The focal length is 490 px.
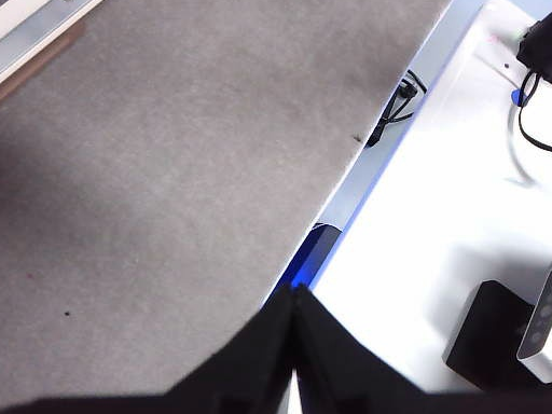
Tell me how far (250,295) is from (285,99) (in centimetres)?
17.2

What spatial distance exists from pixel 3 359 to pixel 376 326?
0.878 feet

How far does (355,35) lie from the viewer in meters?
0.462

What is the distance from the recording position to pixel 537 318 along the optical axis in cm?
33.6

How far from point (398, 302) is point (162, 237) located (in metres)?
0.198

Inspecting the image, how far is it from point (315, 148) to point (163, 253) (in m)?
0.155

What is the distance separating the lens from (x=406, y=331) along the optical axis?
0.399 m

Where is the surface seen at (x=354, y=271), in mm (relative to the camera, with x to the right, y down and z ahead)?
(65, 53, 402)

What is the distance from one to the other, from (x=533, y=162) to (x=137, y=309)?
387 millimetres

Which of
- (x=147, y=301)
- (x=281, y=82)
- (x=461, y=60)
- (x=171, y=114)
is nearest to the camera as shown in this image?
(x=147, y=301)

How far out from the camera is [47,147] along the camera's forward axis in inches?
14.58

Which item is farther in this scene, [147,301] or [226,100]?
[226,100]

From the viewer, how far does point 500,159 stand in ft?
1.524

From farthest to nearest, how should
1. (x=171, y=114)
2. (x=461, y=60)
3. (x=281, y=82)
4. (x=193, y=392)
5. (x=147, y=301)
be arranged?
(x=461, y=60) → (x=281, y=82) → (x=171, y=114) → (x=147, y=301) → (x=193, y=392)

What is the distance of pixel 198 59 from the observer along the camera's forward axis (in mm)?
417

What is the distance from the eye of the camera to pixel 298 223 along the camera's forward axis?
401mm

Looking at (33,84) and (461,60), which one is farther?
(461,60)

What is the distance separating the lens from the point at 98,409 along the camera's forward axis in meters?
0.057

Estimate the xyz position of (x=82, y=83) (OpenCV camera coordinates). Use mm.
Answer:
(-151, -97, 389)

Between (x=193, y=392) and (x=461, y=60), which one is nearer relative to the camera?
(x=193, y=392)

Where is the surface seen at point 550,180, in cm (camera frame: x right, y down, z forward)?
(26.8, -2.6, 47.2)

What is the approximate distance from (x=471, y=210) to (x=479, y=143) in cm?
6.9

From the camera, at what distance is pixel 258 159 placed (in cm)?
40.8
